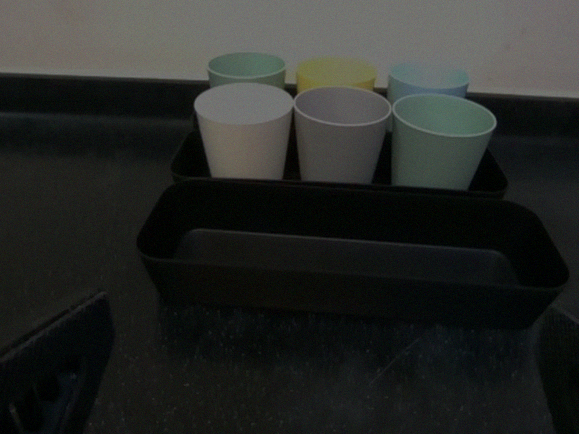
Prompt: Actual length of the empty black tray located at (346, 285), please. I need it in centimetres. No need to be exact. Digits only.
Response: 26

